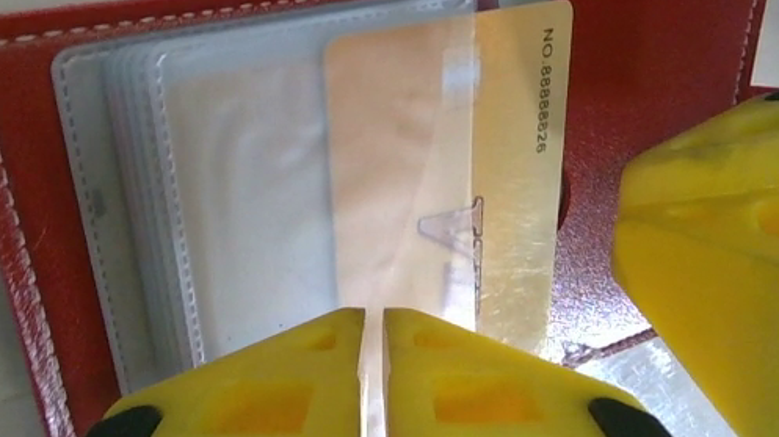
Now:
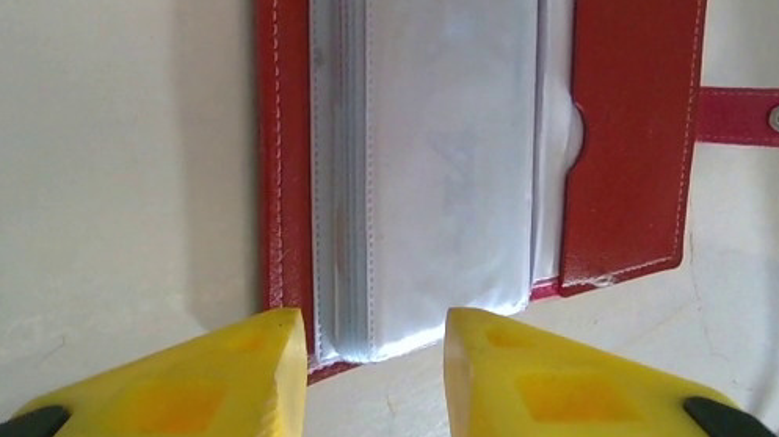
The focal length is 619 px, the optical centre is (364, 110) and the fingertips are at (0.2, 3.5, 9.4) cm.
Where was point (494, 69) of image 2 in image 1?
[410, 159]
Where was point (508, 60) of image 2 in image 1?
[430, 140]
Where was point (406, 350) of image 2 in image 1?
out of view
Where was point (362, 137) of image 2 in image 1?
[180, 310]
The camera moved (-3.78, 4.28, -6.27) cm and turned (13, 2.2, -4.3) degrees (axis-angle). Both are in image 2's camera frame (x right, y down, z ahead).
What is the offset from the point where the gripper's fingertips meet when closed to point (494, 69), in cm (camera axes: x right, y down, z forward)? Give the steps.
Same point in image 1: (410, 159)
Lens distortion: small
With the camera's turn undone = (410, 159) rotated by (-13, -2.2, 4.3) degrees = (378, 308)
Shift in y = 308 - 69 = 239 px
Pixels from centre = 308 - 110 = 198 px
Depth = (focal length * move down - pixels from centre * move ahead) / shift = (619 * 4.28 - 198 * (-6.27)) / 239 = (2649.32 - (-1241.46)) / 239 = 3890.78 / 239 = 16.3 cm
Right of the camera = (x - centre x) * depth / focal length = (494 - 364) * 16.3 / 619 = 3.4 cm
Down from the camera = (y - centre y) * depth / focal length = (69 - 110) * 16.3 / 619 = -1.1 cm
Offset = (right, down, depth) - fingertips = (3.4, -1.1, 16.3) - (0.2, 3.5, 9.4) = (3.2, -4.6, 6.9) cm
Between the fingers? no
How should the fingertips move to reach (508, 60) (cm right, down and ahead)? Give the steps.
Same point in image 1: (430, 140)
Lens distortion: small
With the camera's turn undone = (430, 140) rotated by (-13, -2.2, 4.3) degrees = (400, 289)
Shift in y = 289 - 60 = 229 px
Pixels from centre = 289 - 110 = 179 px
Depth = (focal length * move down - pixels from centre * move ahead) / shift = (619 * 4.28 - 179 * (-6.27)) / 229 = (2649.32 - (-1122.33)) / 229 = 3771.65 / 229 = 16.5 cm
Right of the camera = (x - centre x) * depth / focal length = (508 - 364) * 16.5 / 619 = 3.8 cm
Down from the camera = (y - centre y) * depth / focal length = (60 - 110) * 16.5 / 619 = -1.3 cm
Offset = (right, down, depth) - fingertips = (3.8, -1.3, 16.5) - (0.2, 3.5, 9.4) = (3.6, -4.8, 7.1) cm
Between the fingers? no
